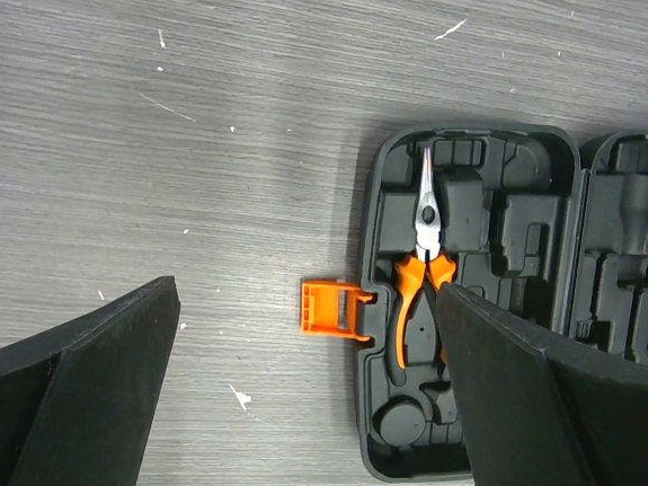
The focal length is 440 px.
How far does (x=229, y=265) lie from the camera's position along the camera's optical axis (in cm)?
29.5

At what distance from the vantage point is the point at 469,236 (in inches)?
11.61

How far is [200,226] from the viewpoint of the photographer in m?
0.287

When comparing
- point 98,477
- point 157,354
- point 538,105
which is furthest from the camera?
point 538,105

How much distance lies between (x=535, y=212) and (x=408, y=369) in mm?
141

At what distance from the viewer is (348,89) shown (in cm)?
28.8

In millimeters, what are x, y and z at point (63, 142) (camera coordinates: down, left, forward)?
(-61, 159, 261)

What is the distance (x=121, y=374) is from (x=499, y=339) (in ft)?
0.290

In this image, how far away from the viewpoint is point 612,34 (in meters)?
0.316

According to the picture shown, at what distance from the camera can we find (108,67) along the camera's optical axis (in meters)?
0.258

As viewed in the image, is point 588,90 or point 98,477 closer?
point 98,477

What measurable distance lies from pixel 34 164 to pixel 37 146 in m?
0.011

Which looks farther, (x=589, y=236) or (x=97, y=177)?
(x=589, y=236)

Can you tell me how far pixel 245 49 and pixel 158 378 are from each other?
0.216 meters

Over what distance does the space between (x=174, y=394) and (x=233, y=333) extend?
0.061 m

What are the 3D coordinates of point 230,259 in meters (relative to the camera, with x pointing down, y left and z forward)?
(0.011, 0.063, 0.295)

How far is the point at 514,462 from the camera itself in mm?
94

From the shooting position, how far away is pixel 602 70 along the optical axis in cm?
32.0

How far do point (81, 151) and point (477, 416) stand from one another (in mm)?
261

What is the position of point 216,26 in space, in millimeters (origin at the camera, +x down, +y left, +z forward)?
(-133, 66, 266)

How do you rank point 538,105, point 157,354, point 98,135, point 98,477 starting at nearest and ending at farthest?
point 98,477 → point 157,354 → point 98,135 → point 538,105

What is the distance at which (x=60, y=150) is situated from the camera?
0.859ft

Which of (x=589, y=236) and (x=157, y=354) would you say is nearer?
(x=157, y=354)
